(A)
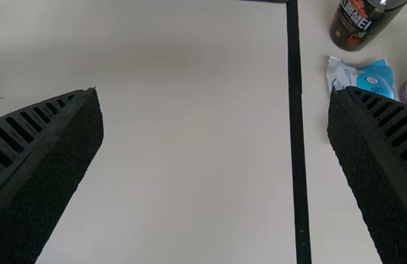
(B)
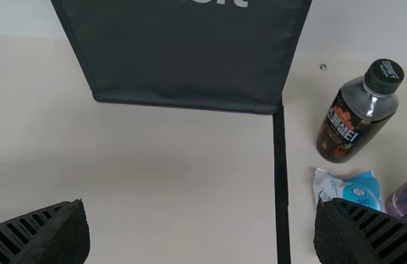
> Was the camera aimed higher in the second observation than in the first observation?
yes
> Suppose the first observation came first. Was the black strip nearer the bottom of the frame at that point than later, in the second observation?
no
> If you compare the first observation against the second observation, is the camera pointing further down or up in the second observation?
up
